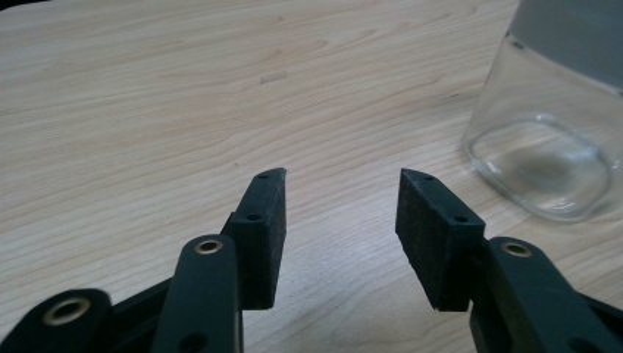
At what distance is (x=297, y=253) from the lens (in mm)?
143

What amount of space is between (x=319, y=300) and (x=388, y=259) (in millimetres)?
35

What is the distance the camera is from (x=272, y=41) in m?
0.280

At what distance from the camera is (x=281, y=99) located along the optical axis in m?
0.222

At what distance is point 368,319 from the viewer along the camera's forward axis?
123 mm

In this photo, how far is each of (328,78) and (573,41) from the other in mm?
152

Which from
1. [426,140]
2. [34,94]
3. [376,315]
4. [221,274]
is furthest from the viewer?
[34,94]

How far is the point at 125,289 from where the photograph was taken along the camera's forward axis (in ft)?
0.440

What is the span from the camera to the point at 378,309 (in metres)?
0.125

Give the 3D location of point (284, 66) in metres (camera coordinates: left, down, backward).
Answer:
(0.022, -0.088, -0.251)

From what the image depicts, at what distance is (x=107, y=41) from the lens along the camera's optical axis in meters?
0.290

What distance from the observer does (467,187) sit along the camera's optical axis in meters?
0.165

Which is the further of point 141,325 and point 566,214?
point 566,214

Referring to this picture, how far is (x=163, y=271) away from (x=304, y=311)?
0.065m

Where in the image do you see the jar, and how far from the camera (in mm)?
(548,125), 196 mm

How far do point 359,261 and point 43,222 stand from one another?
158 millimetres

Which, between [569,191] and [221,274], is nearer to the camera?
[221,274]

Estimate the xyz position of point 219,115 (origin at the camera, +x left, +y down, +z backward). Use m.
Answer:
(0.062, -0.042, -0.212)
